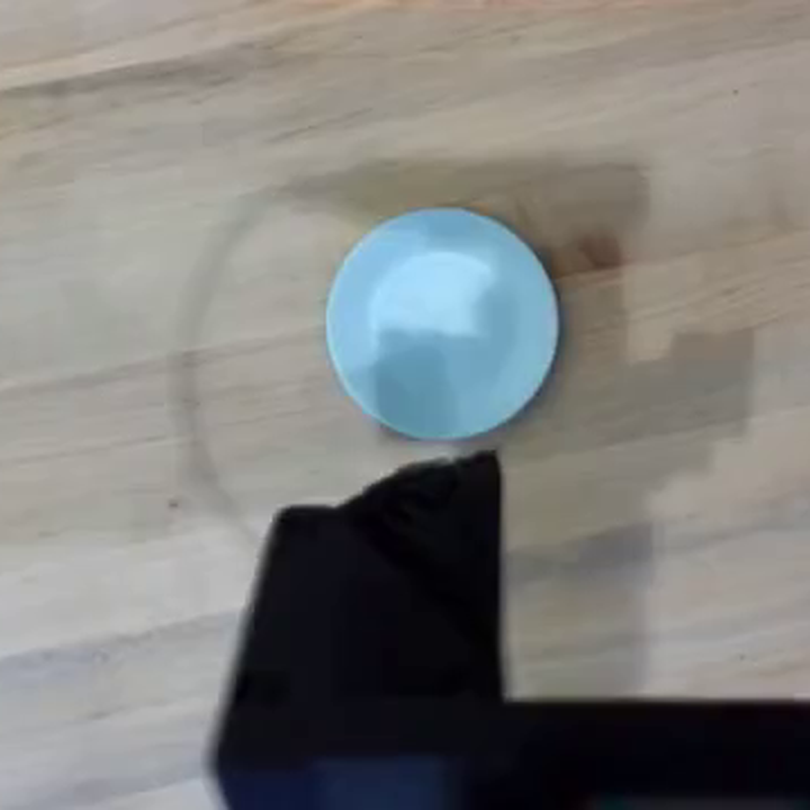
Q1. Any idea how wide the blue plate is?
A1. I'd put it at 118 millimetres.

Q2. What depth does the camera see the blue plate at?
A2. The blue plate sits about 413 millimetres away.

